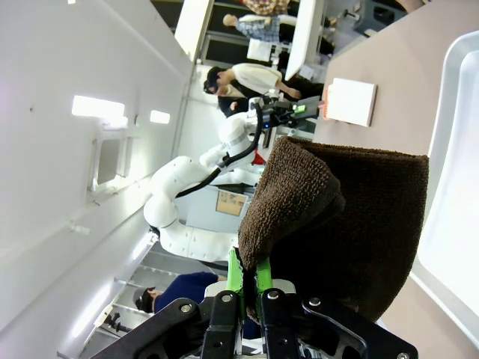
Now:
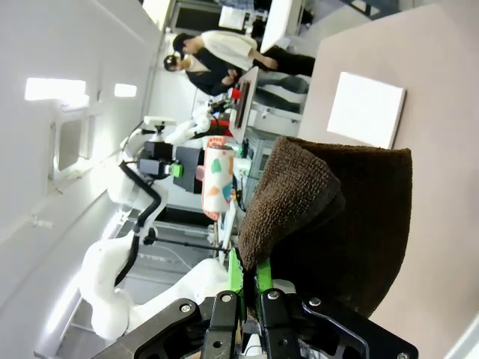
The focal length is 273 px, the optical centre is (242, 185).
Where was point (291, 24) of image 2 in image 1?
[310, 52]
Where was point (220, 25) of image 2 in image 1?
[248, 57]
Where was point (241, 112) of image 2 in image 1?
[268, 135]
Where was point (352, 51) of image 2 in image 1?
[347, 66]
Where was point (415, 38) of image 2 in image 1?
[381, 49]
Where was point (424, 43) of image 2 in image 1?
[385, 50]
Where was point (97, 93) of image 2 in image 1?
[134, 117]
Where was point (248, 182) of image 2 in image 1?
hidden
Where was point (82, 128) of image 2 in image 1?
[120, 147]
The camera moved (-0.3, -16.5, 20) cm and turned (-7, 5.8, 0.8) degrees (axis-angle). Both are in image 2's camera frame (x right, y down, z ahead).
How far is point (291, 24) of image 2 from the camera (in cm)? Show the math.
Same point in image 1: (310, 52)
Lens distortion: too large to triangulate
Estimated depth ≈ 128.6 cm
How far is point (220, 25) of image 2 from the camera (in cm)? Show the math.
Same point in image 1: (248, 57)
Lens distortion: too large to triangulate
Estimated depth ≈ 387.1 cm
